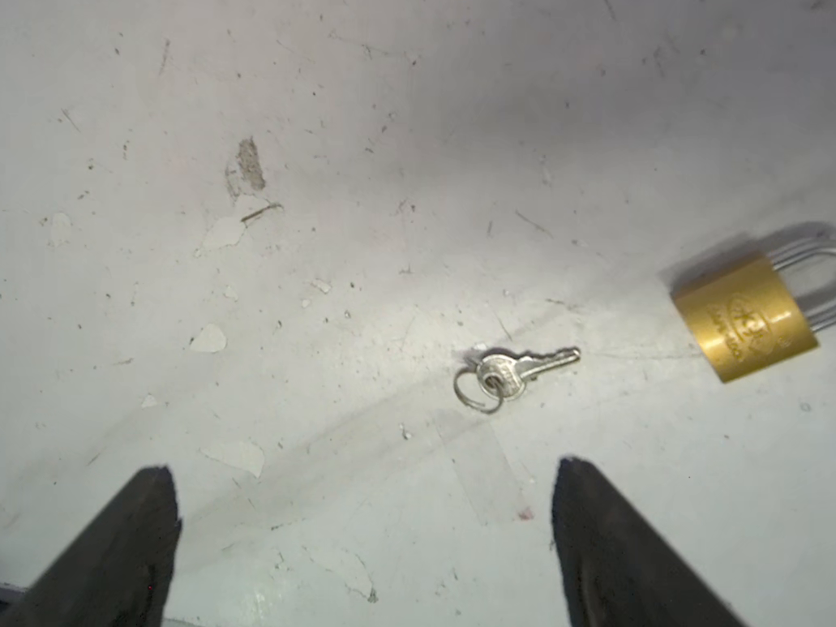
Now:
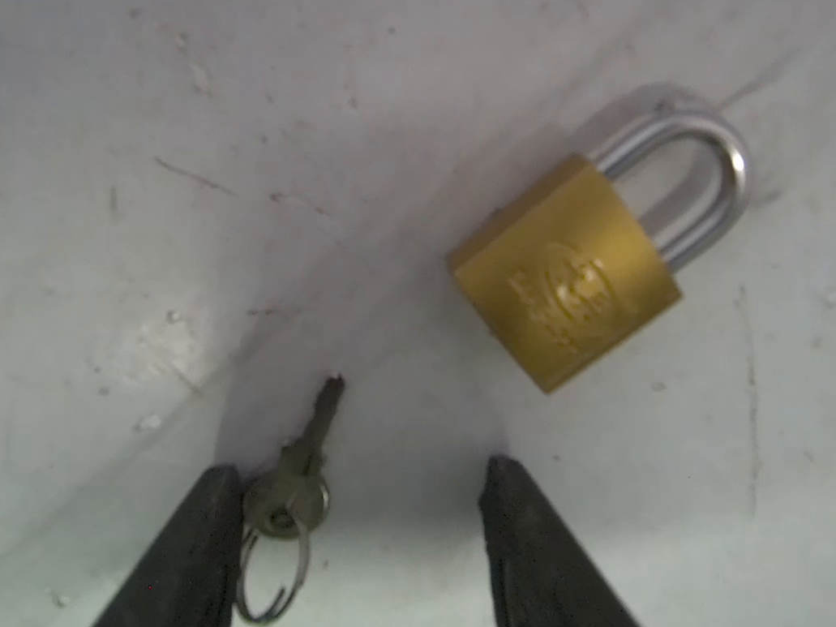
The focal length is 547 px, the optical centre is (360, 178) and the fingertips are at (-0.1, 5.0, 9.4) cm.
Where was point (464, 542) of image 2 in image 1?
[654, 473]
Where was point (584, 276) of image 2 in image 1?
[753, 317]
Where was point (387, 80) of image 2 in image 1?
[648, 193]
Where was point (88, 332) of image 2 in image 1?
[460, 291]
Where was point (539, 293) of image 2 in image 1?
[723, 322]
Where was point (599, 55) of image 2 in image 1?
[781, 200]
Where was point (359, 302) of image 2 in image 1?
[612, 308]
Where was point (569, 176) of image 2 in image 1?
[751, 261]
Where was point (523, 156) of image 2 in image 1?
[725, 247]
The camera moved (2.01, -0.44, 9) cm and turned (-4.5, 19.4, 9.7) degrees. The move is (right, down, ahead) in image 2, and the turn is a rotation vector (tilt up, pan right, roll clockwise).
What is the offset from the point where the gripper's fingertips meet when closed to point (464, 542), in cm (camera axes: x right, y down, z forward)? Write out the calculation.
Same point in image 1: (654, 473)
Lens distortion: small
Without the rotation = (654, 473) rotated by (4.5, -19.4, -9.7) degrees = (474, 358)
Disparity in y = 358 − 542 = -184 px
Pixels from centre = 358 − 178 = 180 px
Depth = (focal length × move down − pixels from centre × move ahead) ÷ disparity = (547 × (-0.44) − 180 × 9) ÷ (-184) = (-240.68 − 1620) ÷ (-184) = -1860.68 ÷ (-184) = 10.1 cm
Right of the camera ≈ 1.9 cm
Down from the camera ≈ 6.3 cm
From the fingertips = (right, down, depth) − fingertips = (1.9, 6.3, 10.1) − (-0.1, 5.0, 9.4) = (2.0, 1.3, 0.7) cm
Between the fingers? maybe
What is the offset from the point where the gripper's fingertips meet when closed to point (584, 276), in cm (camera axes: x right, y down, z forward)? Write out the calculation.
Same point in image 1: (753, 317)
Lens distortion: small, but non-square pixels can throw off triangulation
Estimated depth ≈ 7.5 cm
Right of the camera = (x − centre x) × depth ÷ focal length = (584 − 360) × 7.5 ÷ 547 = 3.1 cm
Down from the camera = (y − centre y) × depth ÷ focal length = (276 − 178) × 7.5 ÷ 547 = 1.3 cm
From the fingertips = (right, down, depth) − fingertips = (3.1, 1.3, 7.5) − (-0.1, 5.0, 9.4) = (3.2, -3.7, -1.9) cm
Between the fingers? no
